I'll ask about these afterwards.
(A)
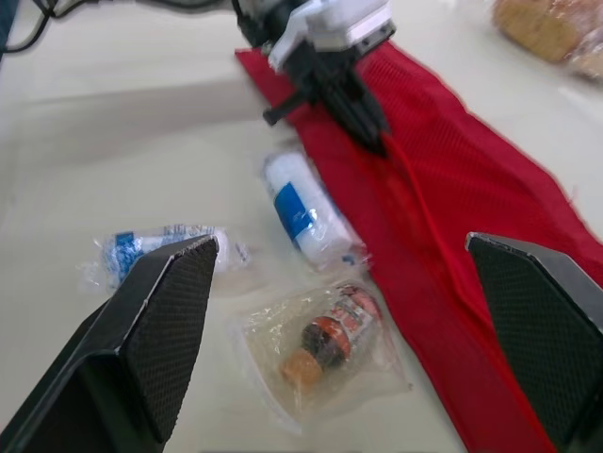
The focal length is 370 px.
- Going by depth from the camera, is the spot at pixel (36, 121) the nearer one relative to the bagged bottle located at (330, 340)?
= no
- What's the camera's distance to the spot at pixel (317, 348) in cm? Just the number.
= 20.1
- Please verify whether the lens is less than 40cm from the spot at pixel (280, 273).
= yes
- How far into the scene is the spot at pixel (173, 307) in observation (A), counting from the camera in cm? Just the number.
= 7.2
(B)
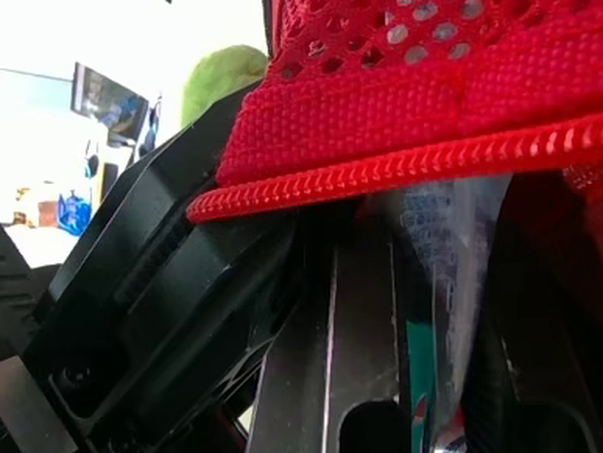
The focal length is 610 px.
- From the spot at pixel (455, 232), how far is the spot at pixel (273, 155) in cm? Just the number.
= 2.2
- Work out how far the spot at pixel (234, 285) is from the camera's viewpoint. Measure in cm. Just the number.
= 7.2
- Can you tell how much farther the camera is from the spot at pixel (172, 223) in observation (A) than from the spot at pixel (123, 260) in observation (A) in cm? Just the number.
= 4.3
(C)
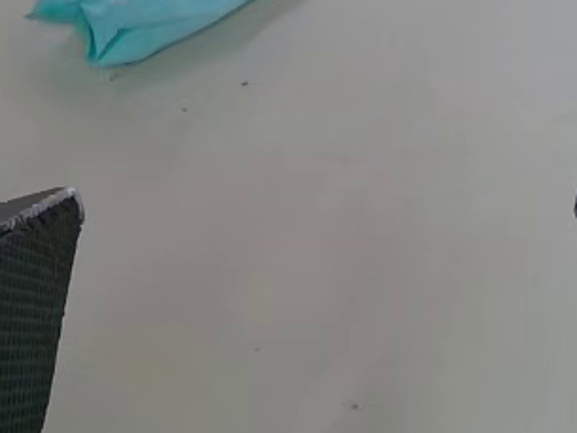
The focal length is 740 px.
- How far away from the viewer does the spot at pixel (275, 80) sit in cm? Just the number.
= 23.5
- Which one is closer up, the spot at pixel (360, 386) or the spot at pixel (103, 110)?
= spot at pixel (360, 386)
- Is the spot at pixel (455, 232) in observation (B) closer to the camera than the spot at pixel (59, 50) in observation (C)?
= yes
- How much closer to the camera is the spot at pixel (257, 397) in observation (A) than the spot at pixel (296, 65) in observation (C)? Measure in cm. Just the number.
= 4.9
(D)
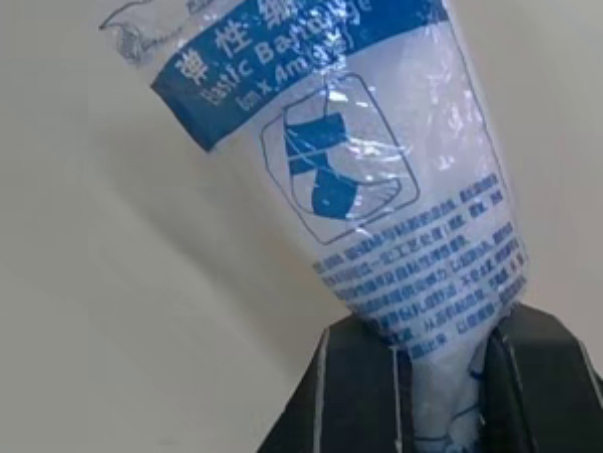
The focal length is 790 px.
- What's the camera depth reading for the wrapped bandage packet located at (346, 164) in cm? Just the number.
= 8.4
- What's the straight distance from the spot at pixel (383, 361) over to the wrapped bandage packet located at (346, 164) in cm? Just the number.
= 2.1
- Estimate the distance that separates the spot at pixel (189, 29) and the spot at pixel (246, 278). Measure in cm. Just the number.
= 3.4
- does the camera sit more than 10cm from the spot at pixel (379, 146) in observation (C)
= yes
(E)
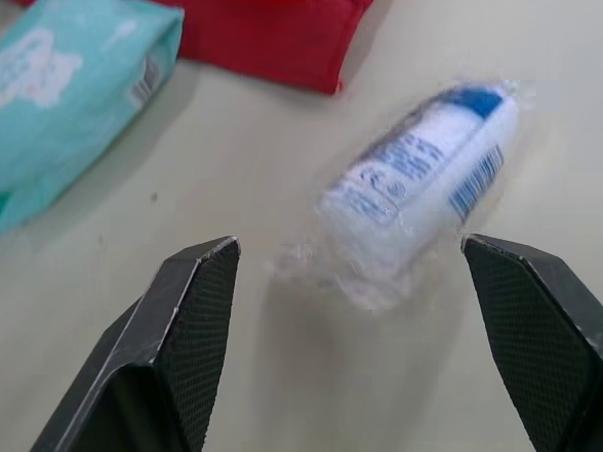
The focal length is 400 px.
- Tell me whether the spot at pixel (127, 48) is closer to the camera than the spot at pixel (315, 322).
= no
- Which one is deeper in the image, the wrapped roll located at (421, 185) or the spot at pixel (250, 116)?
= spot at pixel (250, 116)
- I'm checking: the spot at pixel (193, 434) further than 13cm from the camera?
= no
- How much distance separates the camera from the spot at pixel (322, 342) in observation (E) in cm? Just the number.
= 11.2
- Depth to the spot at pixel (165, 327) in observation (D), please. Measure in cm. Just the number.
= 10.4
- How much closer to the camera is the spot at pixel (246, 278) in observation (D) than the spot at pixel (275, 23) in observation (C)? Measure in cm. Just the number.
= 14.5
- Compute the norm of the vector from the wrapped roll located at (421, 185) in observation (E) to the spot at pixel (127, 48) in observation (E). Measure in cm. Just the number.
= 11.2
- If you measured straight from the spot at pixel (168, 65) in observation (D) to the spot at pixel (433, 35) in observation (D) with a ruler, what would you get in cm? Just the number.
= 2.9
